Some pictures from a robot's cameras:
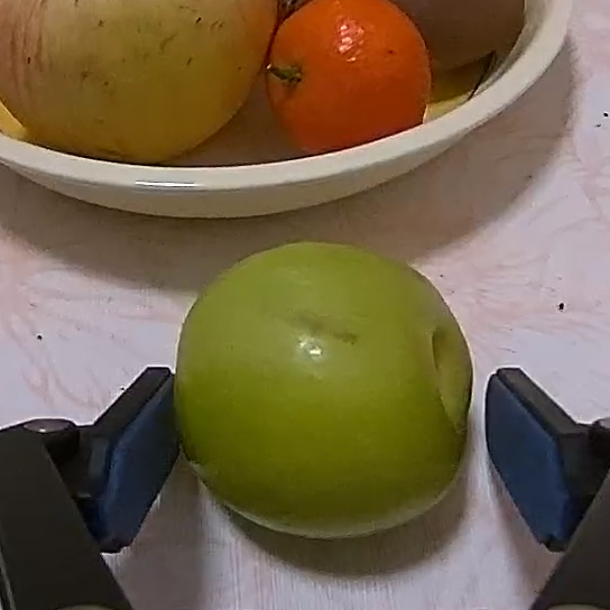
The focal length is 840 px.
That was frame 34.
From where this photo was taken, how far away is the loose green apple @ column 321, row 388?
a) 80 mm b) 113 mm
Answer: b)
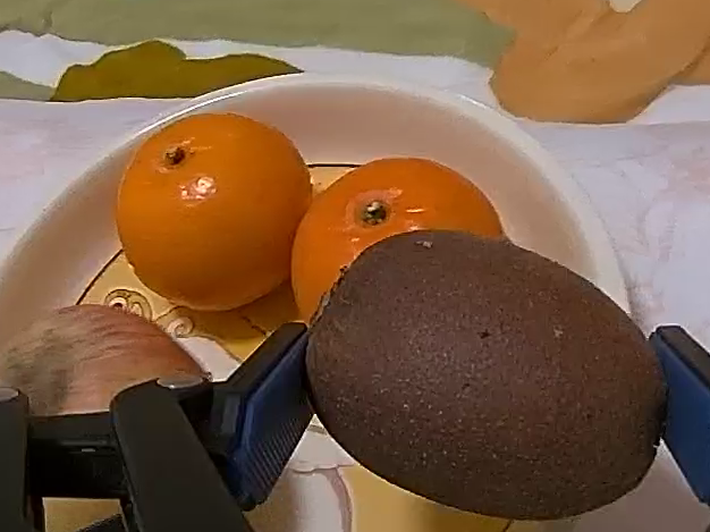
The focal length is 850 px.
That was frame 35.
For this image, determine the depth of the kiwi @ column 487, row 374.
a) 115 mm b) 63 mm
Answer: a)
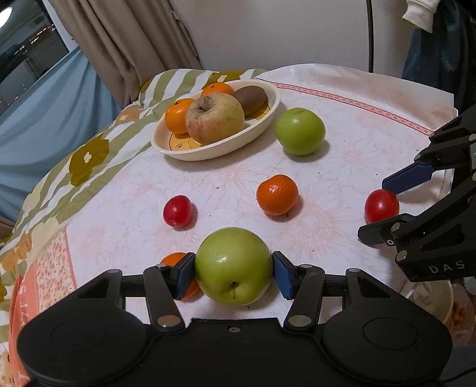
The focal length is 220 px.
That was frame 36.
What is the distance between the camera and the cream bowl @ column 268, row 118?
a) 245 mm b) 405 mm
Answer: a)
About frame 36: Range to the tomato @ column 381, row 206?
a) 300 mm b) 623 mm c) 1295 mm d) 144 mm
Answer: d)
